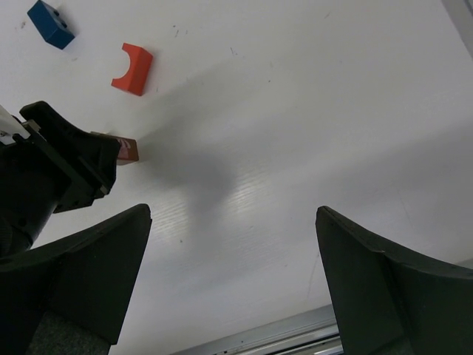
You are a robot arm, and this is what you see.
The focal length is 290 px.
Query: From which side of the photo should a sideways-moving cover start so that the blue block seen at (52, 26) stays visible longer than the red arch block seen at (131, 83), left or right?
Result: right
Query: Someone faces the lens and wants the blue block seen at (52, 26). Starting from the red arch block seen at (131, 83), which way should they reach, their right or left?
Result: right
